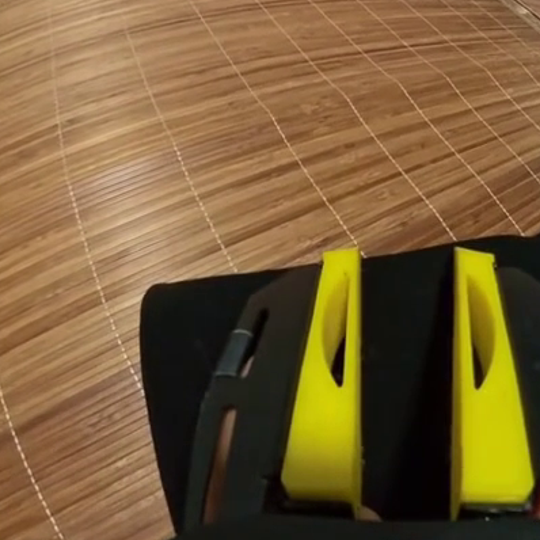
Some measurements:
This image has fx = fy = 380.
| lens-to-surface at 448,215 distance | 26.5 centimetres |
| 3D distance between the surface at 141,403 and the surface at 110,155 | 17.2 centimetres |
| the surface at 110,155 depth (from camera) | 27.2 centimetres |
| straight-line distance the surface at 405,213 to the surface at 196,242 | 14.6 centimetres |
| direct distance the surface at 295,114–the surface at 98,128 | 15.7 centimetres |
